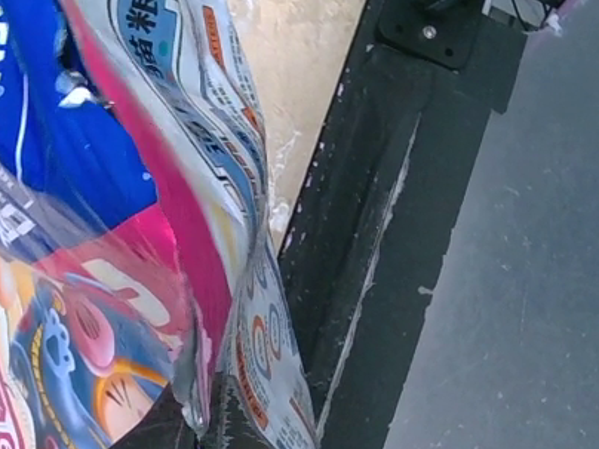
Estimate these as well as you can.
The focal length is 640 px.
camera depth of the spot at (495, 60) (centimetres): 49.7
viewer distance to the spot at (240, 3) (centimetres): 45.3
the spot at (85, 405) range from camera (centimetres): 14.4
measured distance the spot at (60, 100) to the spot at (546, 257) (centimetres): 43.6
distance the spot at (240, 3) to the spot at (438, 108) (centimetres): 15.9
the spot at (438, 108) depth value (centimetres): 47.7
